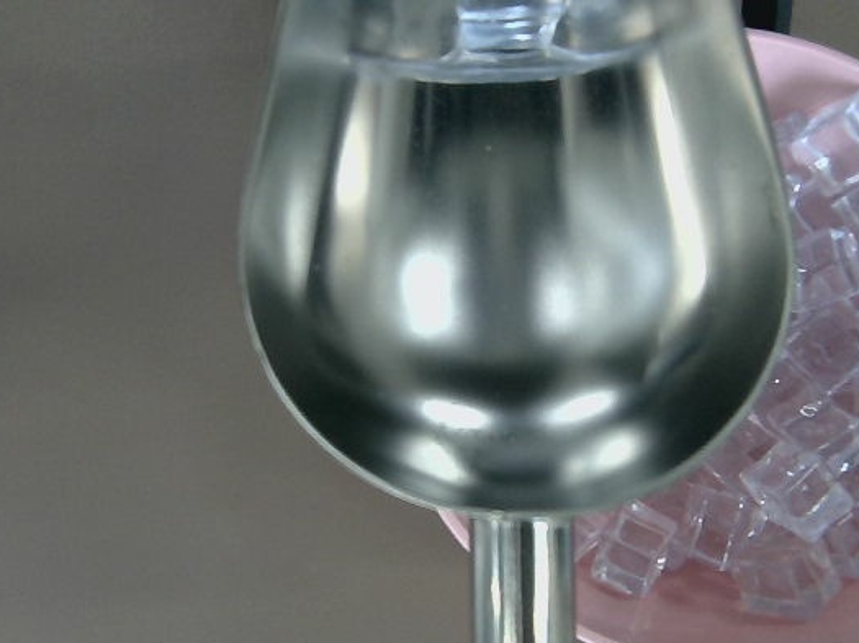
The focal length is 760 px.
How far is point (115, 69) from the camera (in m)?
0.362
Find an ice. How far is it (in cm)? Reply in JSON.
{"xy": [632, 552], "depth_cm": 25.5}
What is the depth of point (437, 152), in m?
0.150
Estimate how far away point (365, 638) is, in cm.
29.8
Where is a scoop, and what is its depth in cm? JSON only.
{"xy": [514, 246], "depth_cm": 14.4}
